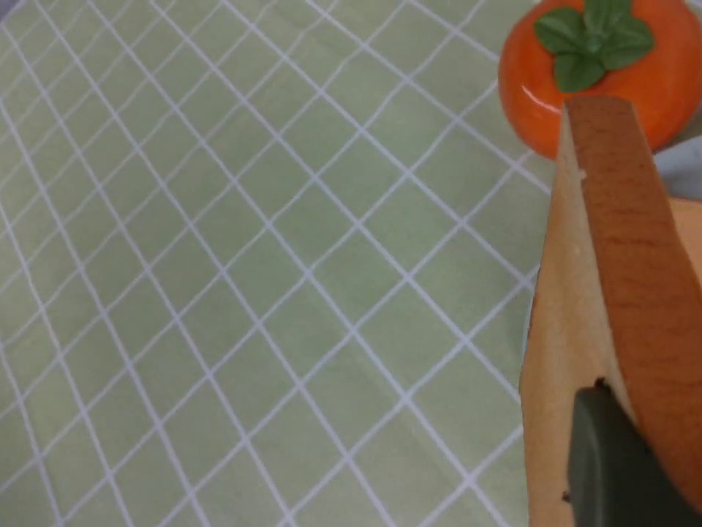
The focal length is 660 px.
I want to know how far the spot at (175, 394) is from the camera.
15 inches.

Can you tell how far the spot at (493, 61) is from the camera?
15 inches.

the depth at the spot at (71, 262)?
19 inches.

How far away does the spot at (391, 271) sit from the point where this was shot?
14 inches.

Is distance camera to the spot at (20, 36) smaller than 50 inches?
Yes.

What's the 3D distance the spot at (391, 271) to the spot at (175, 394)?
6 inches.

